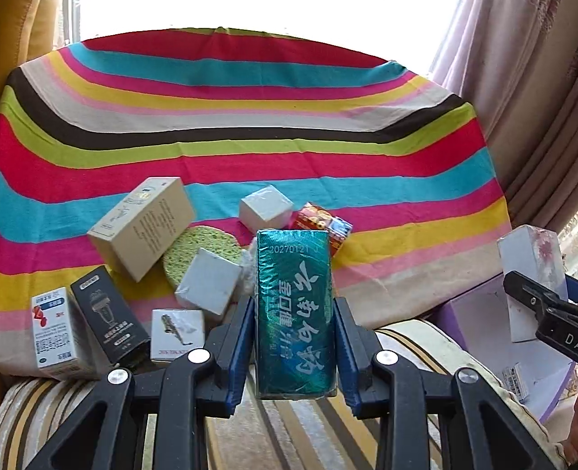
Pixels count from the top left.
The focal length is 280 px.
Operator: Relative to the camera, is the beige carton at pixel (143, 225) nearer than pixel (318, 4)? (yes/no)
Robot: yes
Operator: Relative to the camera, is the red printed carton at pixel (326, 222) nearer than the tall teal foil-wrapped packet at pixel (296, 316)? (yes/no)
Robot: no
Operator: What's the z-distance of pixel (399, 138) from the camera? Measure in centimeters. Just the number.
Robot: 53.3
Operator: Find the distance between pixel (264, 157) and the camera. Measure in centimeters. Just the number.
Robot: 40.4
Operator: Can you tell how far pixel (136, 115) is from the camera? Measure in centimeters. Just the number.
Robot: 40.9
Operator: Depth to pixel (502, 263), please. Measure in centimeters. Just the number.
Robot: 17.3
